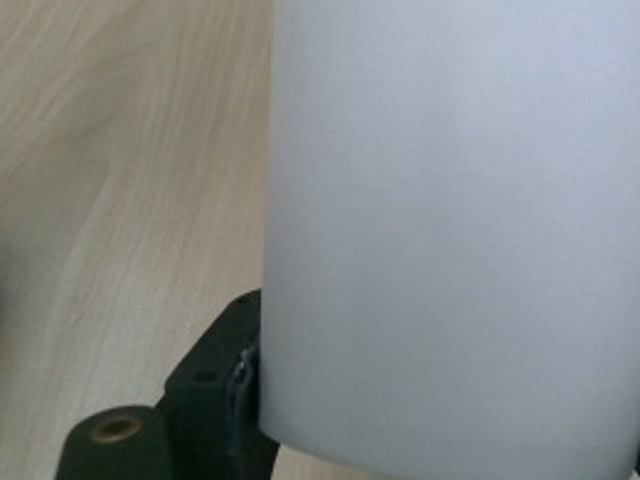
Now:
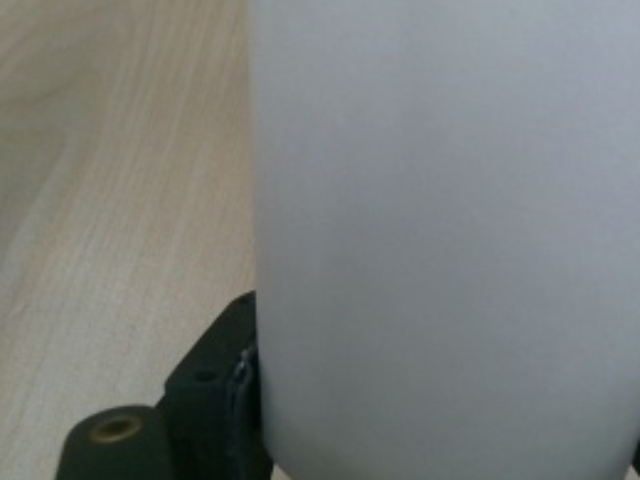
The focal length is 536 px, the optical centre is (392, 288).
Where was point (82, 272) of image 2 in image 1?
[128, 283]
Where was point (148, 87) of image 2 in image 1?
[178, 118]
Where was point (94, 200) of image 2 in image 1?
[135, 220]
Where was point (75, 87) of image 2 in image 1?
[114, 121]
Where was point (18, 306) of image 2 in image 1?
[74, 315]
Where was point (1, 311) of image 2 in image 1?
[60, 319]
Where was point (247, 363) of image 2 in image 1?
on the gripper
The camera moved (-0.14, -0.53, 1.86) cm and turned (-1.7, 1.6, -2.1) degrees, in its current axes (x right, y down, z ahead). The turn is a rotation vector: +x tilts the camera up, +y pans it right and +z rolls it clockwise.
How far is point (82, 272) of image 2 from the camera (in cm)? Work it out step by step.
In image 1: (128, 283)
Lens distortion: small
With the camera's turn undone = (128, 283) rotated by (1.7, -1.6, 2.1) degrees = (110, 257)
Disparity in x = 110 - 82 = 28 px
Pixels from centre = 110 - 392 = -282 px
Depth = (focal length × move right - pixels from centre × move ahead) / disparity = (536 × (-0.14) - (-282) × 1.86) / 28 = (-75.04 - (-524.52)) / 28 = 449.48 / 28 = 16.1 cm
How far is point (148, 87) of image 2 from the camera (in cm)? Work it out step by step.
In image 1: (178, 118)
Lens distortion: small
With the camera's turn undone = (178, 118) rotated by (1.7, -1.6, 2.1) degrees = (165, 90)
Disparity in x = 165 - 148 = 17 px
Pixels from centre = 165 - 392 = -227 px
Depth = (focal length × move right - pixels from centre × move ahead) / disparity = (536 × (-0.14) - (-227) × 1.86) / 17 = (-75.04 - (-422.22)) / 17 = 347.18 / 17 = 20.4 cm
